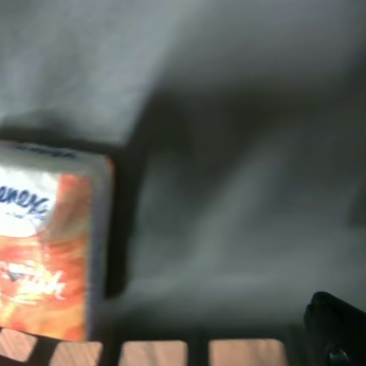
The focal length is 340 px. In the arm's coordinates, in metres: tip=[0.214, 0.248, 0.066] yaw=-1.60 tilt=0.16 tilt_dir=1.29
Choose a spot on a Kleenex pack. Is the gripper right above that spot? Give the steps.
Kleenex pack: at (31, 238)
Spot straight below the gripper: (152, 229)
Offset right in the picture ~ -0.039 m
Offset up in the picture ~ 0.007 m, after correcting for the viewing angle (in raw pixels, the point is below the landing spot)
Picture right, in the arm's axes = (cos(yaw), sin(yaw)) = (cos(-1.60), sin(-1.60)) = (-0.029, -1.000)
Picture up, in the arm's axes = (-sin(yaw), cos(yaw)) = (1.000, -0.029)
Move = offset right * picture right + offset up * picture up = -0.039 * (-0.029, -1.000) + 0.007 * (1.000, -0.029) = (0.008, 0.039) m
Target = tip + move = (0.214, 0.248) + (0.008, 0.039) = (0.222, 0.287) m
Distance to move = sqrt(0.008**2 + 0.039**2) = 0.040 m
Lined up (within 0.02 m)? 0.040 >= 0.02, so no
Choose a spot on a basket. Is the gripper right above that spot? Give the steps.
Basket: at (273, 159)
Spot straight below the gripper: (152, 229)
Offset right in the picture ~ 0.040 m
Offset up in the picture ~ 0.032 m
Picture right, in the arm's axes = (cos(yaw), sin(yaw)) = (cos(-1.60), sin(-1.60)) = (-0.029, -1.000)
Picture up, in the arm's axes = (-sin(yaw), cos(yaw)) = (1.000, -0.029)
Move = offset right * picture right + offset up * picture up = 0.040 * (-0.029, -1.000) + 0.032 * (1.000, -0.029) = (0.031, -0.041) m
Target = tip + move = (0.214, 0.248) + (0.031, -0.041) = (0.245, 0.207) m
Distance to move = sqrt(0.031**2 + (-0.041)**2) = 0.051 m
Lined up (within 0.02 m)? 0.051 >= 0.02, so no
